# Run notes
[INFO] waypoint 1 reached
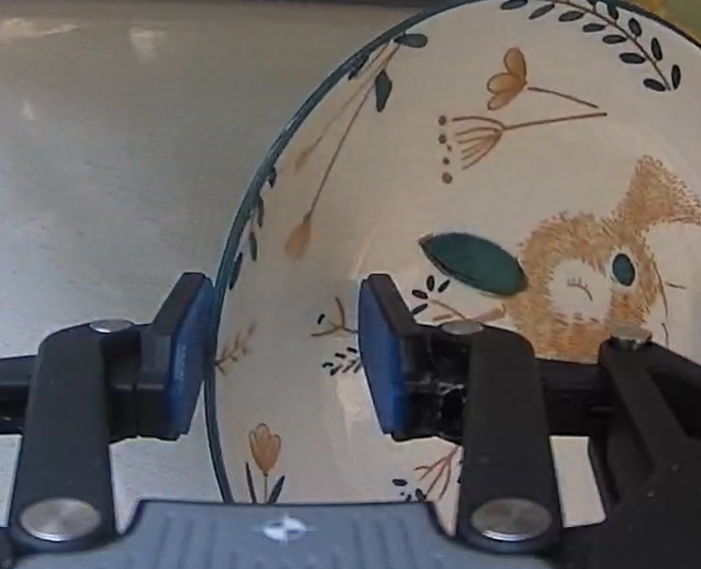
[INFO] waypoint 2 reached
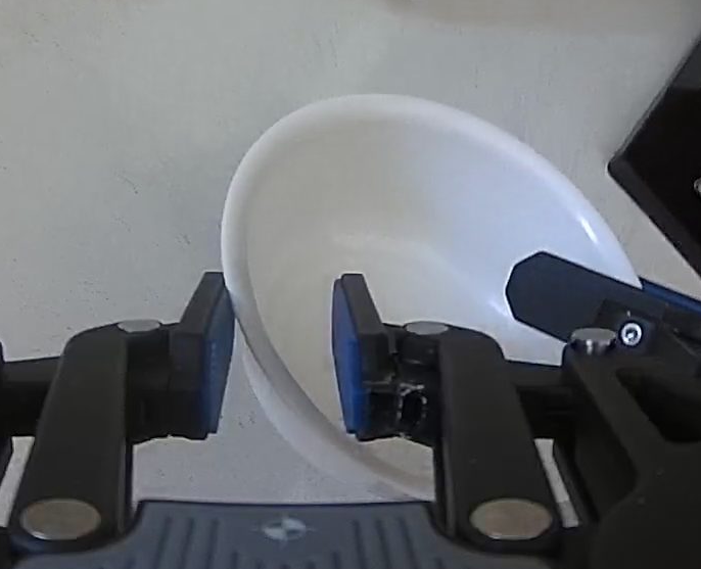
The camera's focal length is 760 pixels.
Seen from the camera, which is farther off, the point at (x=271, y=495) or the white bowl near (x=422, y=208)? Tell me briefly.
The more distant is the point at (x=271, y=495).
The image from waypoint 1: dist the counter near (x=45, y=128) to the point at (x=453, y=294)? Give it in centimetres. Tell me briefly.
Looks like 15.1 centimeters.
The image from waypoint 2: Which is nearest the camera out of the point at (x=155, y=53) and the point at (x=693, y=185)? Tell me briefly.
Looks like the point at (x=155, y=53).
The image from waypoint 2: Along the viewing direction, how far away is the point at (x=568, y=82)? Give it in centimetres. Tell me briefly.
The camera is 44.9 centimeters from the point at (x=568, y=82).
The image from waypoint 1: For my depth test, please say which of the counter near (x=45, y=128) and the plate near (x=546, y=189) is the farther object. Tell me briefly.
The counter is the more distant one.
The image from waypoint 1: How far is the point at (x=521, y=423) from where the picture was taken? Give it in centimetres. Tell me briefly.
Close to 8.3 centimeters.
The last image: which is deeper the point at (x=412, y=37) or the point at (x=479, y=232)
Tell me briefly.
The point at (x=412, y=37) is deeper.
